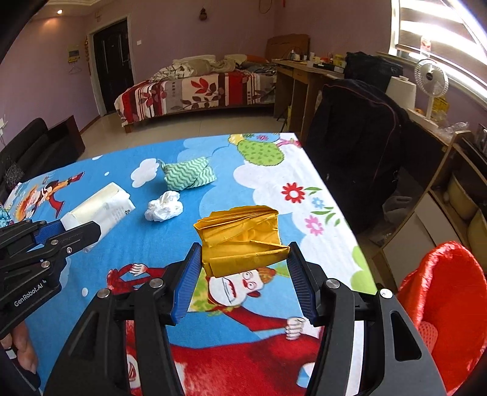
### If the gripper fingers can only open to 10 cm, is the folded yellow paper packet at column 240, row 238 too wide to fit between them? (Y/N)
N

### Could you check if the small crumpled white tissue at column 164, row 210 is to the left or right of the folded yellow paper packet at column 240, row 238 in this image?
left

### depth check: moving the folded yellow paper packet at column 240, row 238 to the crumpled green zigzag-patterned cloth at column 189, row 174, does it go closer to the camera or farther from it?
farther

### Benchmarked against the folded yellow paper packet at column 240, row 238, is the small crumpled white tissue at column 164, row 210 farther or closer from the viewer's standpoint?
farther

